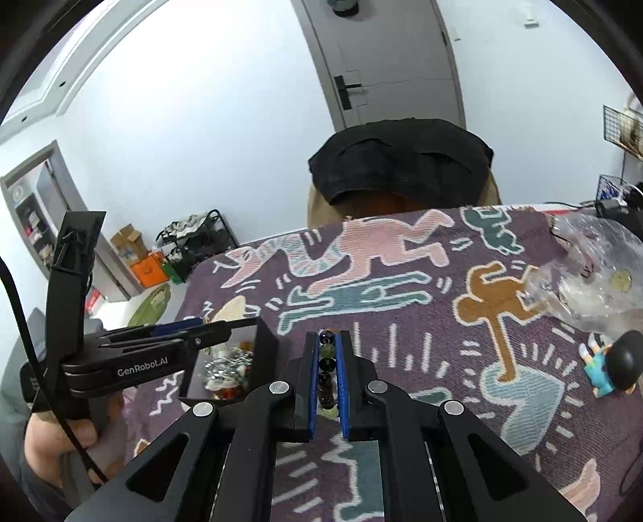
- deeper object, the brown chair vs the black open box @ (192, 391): brown chair
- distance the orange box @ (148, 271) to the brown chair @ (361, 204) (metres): 2.41
